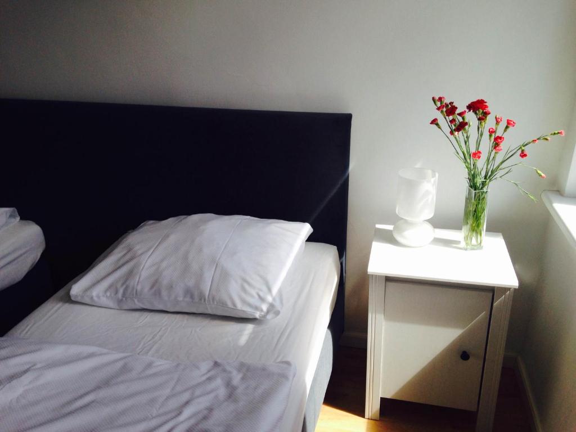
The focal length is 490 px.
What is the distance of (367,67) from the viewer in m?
1.67

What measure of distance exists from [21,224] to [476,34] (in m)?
1.88

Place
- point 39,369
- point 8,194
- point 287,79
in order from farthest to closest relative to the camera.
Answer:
point 8,194
point 287,79
point 39,369

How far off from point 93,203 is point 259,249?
2.83 feet

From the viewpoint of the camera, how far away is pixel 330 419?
170cm

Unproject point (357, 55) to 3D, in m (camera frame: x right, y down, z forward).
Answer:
(0.24, -0.55, 1.66)

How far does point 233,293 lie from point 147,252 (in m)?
0.35

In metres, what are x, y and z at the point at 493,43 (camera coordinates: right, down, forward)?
(0.65, -0.55, 1.55)

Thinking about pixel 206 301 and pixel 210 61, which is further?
pixel 210 61

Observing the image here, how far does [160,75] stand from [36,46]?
539 mm

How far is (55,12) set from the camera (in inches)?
74.1

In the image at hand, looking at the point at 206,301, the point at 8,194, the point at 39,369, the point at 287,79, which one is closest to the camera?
the point at 39,369

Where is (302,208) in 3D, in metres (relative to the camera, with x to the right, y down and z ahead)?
(0.05, -0.03, 1.82)

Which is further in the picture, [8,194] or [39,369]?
[8,194]

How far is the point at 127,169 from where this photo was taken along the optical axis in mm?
1921

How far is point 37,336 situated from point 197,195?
2.45 ft

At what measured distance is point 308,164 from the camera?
5.74 feet

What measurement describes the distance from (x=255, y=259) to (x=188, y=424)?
593mm

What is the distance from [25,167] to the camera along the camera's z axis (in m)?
2.02

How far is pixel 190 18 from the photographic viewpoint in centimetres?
177

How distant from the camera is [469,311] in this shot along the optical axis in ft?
4.89

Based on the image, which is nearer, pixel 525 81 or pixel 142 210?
pixel 525 81

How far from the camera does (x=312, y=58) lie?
1.71m
